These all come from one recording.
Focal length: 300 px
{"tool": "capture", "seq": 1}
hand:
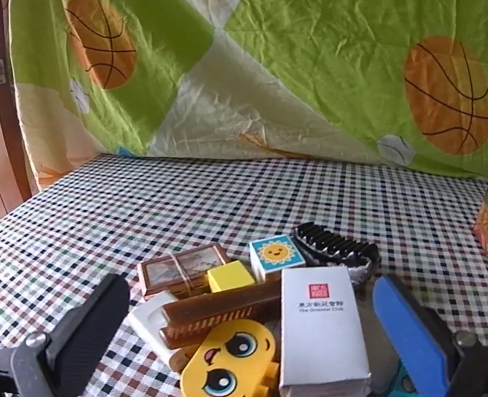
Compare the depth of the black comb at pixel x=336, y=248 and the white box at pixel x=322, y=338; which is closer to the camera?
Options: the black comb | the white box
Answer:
the white box
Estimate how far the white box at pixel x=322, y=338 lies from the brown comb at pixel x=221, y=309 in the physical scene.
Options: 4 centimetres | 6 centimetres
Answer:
6 centimetres
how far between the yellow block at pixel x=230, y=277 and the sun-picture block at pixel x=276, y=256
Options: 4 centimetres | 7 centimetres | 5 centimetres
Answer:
4 centimetres
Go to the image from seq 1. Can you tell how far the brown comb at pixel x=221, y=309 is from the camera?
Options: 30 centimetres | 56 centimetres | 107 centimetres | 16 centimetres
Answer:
16 centimetres
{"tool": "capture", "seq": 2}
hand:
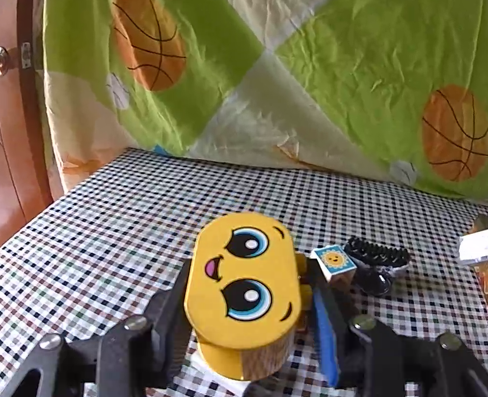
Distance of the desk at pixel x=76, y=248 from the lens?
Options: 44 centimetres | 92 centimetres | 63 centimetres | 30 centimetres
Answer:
30 centimetres
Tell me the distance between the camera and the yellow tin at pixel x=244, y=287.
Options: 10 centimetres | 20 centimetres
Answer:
10 centimetres
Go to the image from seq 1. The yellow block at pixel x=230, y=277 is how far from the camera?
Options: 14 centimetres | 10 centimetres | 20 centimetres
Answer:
20 centimetres
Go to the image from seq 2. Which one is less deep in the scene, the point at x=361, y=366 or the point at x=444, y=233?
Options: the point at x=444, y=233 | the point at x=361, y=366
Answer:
the point at x=361, y=366
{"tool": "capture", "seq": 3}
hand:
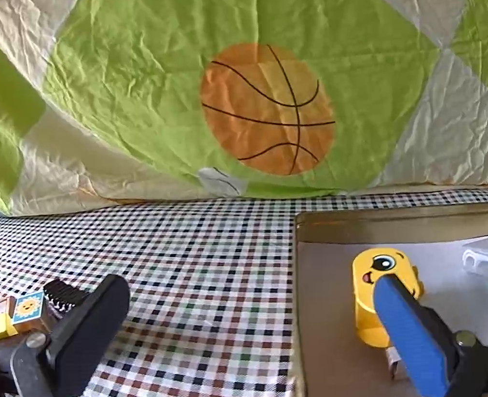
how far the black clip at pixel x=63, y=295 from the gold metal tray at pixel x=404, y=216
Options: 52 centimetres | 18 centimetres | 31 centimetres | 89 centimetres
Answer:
31 centimetres
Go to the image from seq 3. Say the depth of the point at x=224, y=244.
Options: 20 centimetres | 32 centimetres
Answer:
32 centimetres
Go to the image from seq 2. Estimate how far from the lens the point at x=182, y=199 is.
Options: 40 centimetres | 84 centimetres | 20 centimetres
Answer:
40 centimetres
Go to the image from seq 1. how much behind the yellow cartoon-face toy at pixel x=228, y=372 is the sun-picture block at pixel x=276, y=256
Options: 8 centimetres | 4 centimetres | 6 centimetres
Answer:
8 centimetres
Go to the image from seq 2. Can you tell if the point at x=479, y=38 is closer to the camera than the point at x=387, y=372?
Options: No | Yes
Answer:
No
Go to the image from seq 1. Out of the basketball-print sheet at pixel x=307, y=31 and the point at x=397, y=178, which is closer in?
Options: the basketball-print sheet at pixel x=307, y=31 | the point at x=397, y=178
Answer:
the basketball-print sheet at pixel x=307, y=31
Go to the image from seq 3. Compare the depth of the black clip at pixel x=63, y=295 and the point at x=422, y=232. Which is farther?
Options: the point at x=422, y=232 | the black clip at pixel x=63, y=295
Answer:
the point at x=422, y=232
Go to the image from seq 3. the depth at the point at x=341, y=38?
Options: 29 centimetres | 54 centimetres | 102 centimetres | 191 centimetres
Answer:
29 centimetres
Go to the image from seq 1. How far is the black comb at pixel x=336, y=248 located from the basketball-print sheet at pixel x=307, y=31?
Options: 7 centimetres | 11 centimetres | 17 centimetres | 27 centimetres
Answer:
27 centimetres
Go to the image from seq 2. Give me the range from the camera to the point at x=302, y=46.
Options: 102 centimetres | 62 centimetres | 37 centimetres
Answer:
37 centimetres
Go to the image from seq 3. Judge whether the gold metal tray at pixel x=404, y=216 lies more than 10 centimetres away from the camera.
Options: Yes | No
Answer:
Yes
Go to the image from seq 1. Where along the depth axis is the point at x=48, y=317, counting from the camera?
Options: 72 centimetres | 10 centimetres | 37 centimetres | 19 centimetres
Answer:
19 centimetres
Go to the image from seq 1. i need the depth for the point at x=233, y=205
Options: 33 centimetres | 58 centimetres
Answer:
33 centimetres
